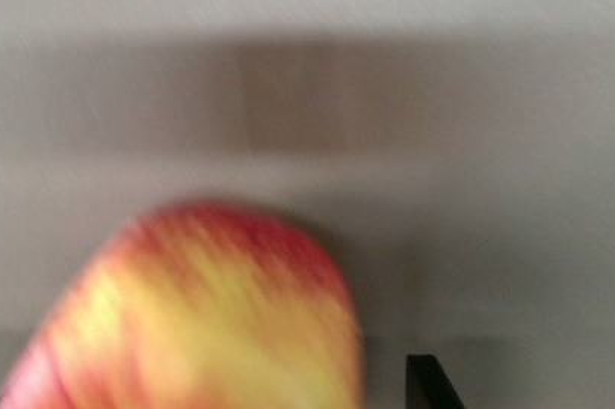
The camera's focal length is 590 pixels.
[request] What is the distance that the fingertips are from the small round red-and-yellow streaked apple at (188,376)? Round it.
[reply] 6 cm
